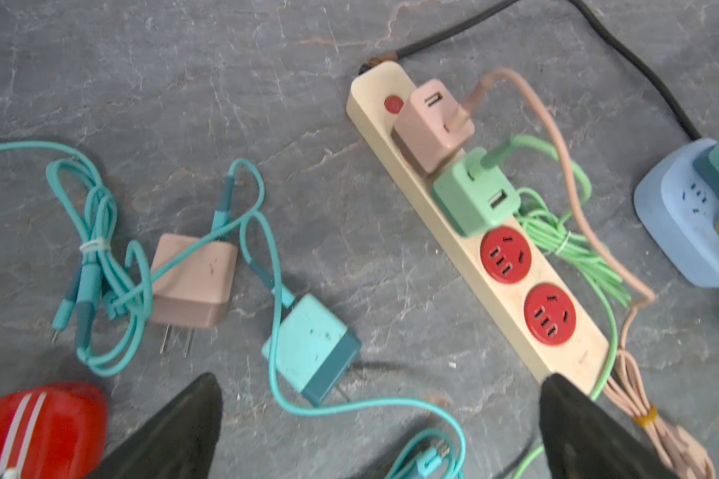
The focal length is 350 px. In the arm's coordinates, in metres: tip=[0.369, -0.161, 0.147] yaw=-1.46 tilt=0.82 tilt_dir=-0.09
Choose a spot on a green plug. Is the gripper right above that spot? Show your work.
Green plug: at (474, 193)
Where the gripper would land: (340, 347)
Error right in the image ≈ 0.066 m
Error up in the image ≈ 0.076 m
Image right, in the arm's axes = (cos(yaw), sin(yaw)) = (cos(-1.46), sin(-1.46)) = (0.111, -0.994)
Image up, in the arm's axes = (-sin(yaw), cos(yaw)) = (0.994, 0.111)
Move = error right × image right + error up × image up = 0.066 × (0.111, -0.994) + 0.076 × (0.994, 0.111) = (0.083, -0.057) m
New position = tip + move = (0.369, -0.161) + (0.083, -0.057) = (0.452, -0.218) m
Length of the move = √(0.083² + (-0.057)²) = 0.101 m
Lined up (within 0.02 m)? 0.101 ≥ 0.02, so no
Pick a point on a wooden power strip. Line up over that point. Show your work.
Wooden power strip: at (578, 358)
Where the gripper would land: (340, 347)
Error right in the image ≈ 0.153 m
Error up in the image ≈ -0.009 m
Image right, in the arm's axes = (cos(yaw), sin(yaw)) = (cos(-1.46), sin(-1.46)) = (0.111, -0.994)
Image up, in the arm's axes = (-sin(yaw), cos(yaw)) = (0.994, 0.111)
Move = error right × image right + error up × image up = 0.153 × (0.111, -0.994) + (-0.009) × (0.994, 0.111) = (0.008, -0.153) m
New position = tip + move = (0.369, -0.161) + (0.008, -0.153) = (0.377, -0.314) m
Length of the move = √(0.008² + (-0.153)²) = 0.153 m
Lined up before the move (within 0.02 m)? 0.153 ≥ 0.02, so no
